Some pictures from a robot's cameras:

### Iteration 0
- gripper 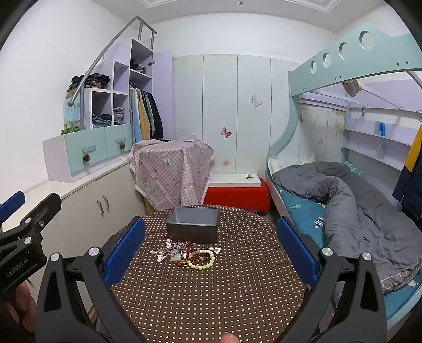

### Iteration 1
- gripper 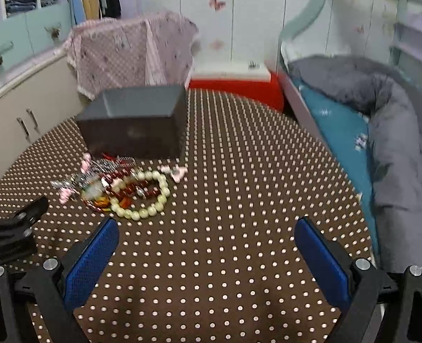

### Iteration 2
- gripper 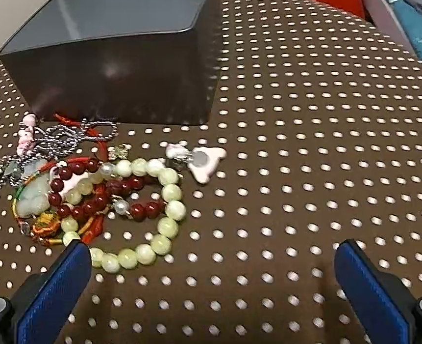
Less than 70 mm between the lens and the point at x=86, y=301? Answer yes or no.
no
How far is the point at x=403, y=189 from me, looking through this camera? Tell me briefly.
150 mm.
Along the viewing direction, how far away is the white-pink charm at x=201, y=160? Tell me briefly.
Looks like 169 mm.
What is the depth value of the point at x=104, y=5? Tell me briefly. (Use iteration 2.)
Maybe 171 mm.
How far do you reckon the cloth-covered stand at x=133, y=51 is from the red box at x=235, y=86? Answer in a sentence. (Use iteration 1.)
My estimate is 744 mm.
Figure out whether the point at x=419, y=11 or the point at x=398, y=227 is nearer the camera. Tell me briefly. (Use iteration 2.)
Looks like the point at x=398, y=227.
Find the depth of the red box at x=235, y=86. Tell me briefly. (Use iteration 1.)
1394 mm.
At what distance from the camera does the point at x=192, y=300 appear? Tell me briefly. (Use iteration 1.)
Looks like 160 mm.
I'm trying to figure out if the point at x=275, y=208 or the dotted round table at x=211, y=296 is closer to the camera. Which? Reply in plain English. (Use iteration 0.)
The dotted round table at x=211, y=296, by the look of it.
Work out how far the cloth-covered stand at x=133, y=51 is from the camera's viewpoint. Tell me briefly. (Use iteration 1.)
Somewhere near 884 mm.
